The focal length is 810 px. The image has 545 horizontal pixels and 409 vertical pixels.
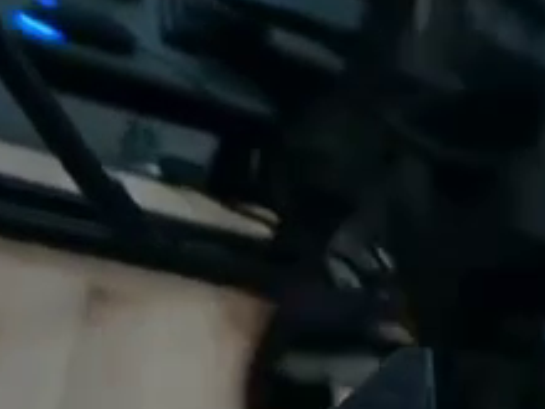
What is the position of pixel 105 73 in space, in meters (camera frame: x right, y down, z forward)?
(-0.179, -0.145, 0.953)

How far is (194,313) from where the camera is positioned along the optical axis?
0.645 meters

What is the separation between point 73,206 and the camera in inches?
27.77

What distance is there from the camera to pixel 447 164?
0.332 metres

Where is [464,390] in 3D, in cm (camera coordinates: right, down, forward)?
(6.9, 6.7, 27.8)

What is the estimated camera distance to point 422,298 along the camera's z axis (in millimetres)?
313

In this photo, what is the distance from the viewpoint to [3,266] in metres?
0.629

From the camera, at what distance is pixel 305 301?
0.937ft

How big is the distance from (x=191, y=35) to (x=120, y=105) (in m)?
0.180

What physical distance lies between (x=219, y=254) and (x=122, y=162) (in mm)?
217

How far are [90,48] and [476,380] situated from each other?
784 millimetres

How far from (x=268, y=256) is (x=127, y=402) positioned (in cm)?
23.9

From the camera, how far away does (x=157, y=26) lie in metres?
1.173

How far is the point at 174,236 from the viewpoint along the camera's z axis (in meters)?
0.703

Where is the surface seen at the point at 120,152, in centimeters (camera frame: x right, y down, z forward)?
(-15.5, -5.4, 90.5)

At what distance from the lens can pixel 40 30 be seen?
962 mm
